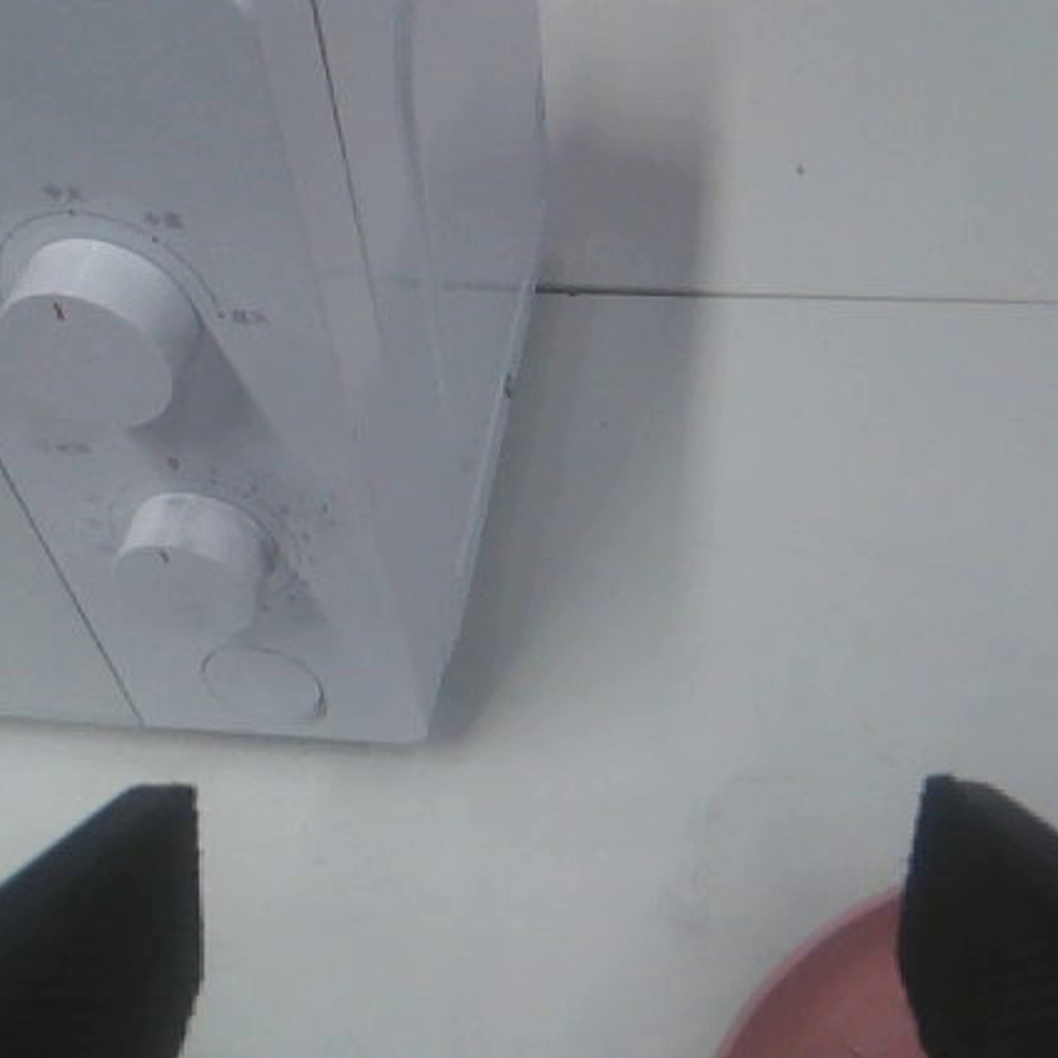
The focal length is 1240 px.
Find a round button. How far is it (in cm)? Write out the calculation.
Pixel: (98, 334)
Opposite edges: (66, 411), (130, 251)
Apparent size = sqrt((130 - 66)**2 + (411 - 251)**2) = 172 px
Actual size ~ 3.8 cm
Distance from the camera = focal length * actual size / apparent size = 1240 * 3.8 / 172 = 27.4 cm
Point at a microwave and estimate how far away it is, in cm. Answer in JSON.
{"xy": [143, 292], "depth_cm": 25.5}
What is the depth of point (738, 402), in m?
0.51
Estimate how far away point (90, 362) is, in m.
0.26
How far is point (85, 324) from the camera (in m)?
0.25
